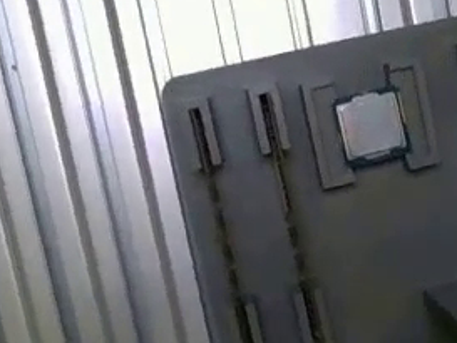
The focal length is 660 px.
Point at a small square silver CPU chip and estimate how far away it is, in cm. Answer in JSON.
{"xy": [369, 117], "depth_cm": 34.5}
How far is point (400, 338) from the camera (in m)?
0.369
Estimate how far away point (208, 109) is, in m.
0.330
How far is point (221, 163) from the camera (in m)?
0.352
